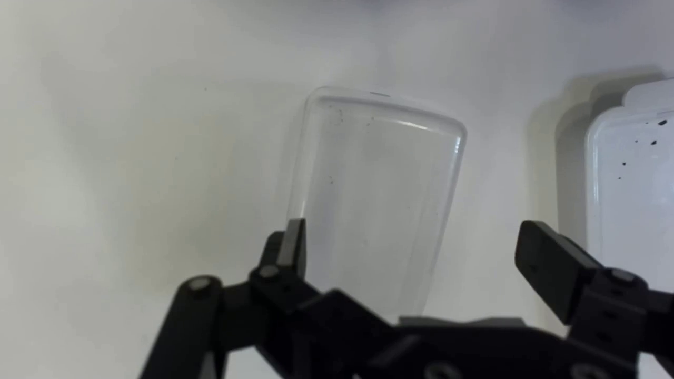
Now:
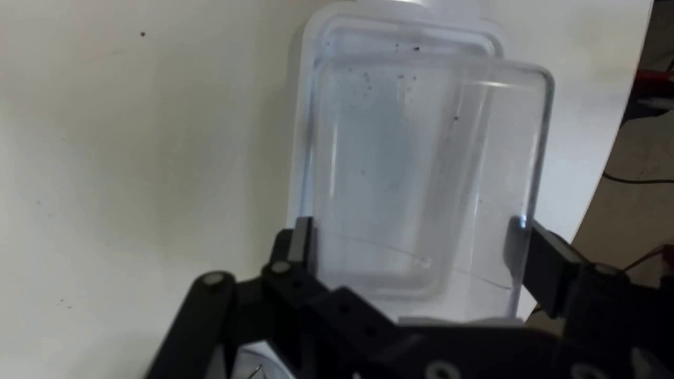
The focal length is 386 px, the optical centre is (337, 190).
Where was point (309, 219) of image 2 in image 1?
on the gripper
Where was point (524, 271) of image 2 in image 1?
on the gripper
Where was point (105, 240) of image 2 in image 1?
hidden
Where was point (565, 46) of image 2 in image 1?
out of view
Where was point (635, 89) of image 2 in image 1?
out of view
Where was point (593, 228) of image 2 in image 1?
out of view
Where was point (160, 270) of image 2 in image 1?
hidden
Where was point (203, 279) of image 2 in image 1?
on the gripper
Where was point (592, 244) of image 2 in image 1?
out of view
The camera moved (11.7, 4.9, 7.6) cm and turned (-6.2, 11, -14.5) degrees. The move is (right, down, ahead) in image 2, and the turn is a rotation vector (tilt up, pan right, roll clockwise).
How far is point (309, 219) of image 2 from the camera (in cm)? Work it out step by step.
Match in image 1: it moves with the camera, so can't triangulate
Estimated depth ~ 15.6 cm
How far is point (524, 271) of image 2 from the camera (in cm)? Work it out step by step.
Match in image 1: it moves with the camera, so can't triangulate
Estimated depth ~ 14.6 cm
